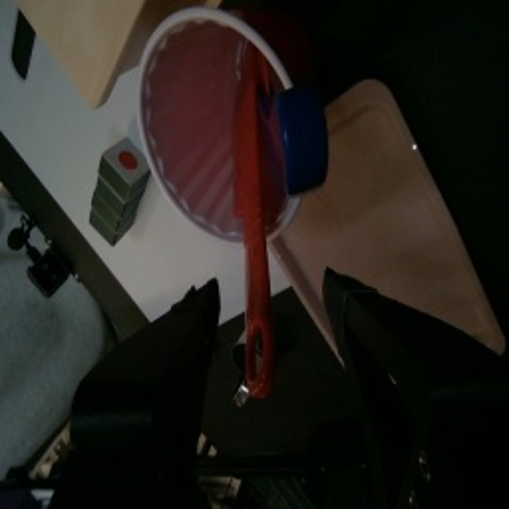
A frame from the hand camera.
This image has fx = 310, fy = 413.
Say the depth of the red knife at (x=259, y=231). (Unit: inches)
6.2 in
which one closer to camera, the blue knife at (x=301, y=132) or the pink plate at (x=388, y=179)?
the blue knife
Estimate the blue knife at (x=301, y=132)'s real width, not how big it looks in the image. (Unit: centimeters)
1.5 cm
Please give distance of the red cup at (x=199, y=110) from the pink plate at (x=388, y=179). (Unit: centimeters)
15.4 cm
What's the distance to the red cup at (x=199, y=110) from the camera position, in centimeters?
21.8 cm
